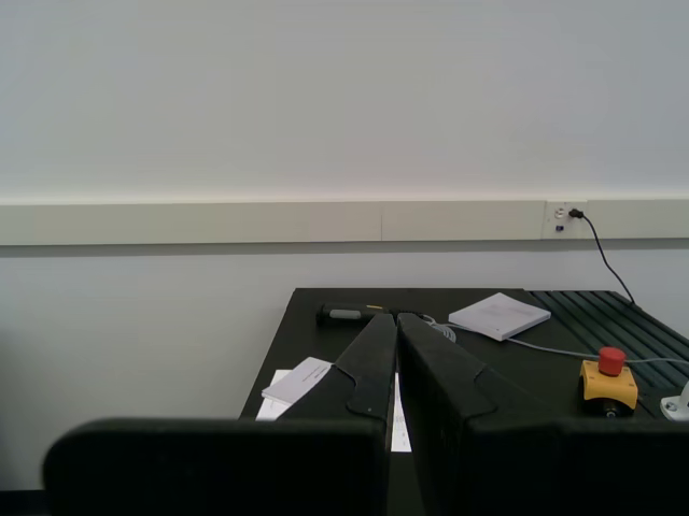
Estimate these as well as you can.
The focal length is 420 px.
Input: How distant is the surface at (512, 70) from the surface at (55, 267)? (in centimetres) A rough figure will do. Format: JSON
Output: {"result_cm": 138}
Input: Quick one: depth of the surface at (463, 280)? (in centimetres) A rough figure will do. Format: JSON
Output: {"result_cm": 127}
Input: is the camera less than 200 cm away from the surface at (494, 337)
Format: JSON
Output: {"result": true}
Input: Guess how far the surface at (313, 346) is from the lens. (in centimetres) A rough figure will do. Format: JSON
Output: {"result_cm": 90}
